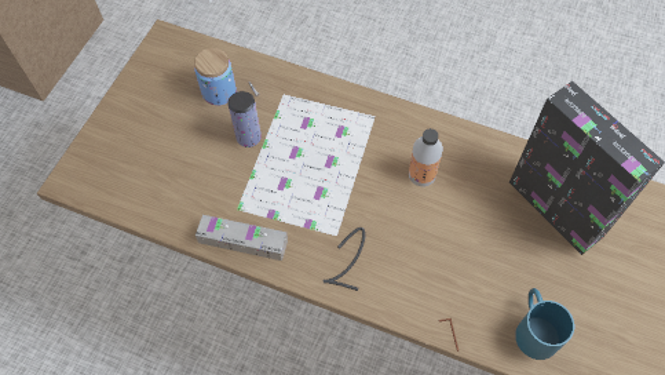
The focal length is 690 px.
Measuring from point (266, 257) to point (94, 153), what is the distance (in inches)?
17.41

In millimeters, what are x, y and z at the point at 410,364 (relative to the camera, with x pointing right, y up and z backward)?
(222, -500, -1929)

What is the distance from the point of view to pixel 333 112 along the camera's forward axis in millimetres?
1499

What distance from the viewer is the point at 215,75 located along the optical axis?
1.417 metres

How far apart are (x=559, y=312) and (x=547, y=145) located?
29.8cm

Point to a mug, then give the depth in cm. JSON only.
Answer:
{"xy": [545, 327], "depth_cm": 126.0}

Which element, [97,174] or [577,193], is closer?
[577,193]

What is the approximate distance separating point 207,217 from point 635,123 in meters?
1.627

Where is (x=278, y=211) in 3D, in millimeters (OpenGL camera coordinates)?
(-108, -49, -1384)

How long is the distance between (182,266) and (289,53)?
87.2 centimetres

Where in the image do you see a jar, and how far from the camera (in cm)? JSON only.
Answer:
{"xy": [215, 76], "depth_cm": 142.1}

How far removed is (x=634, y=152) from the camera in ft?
3.611

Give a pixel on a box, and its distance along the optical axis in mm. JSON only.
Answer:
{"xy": [241, 237], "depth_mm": 1316}

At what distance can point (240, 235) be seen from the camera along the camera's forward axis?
51.91 inches

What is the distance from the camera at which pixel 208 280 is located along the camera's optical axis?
205.6cm

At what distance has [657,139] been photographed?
7.478 ft

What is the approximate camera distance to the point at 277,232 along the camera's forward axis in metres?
1.321

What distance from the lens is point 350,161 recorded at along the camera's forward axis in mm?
1438
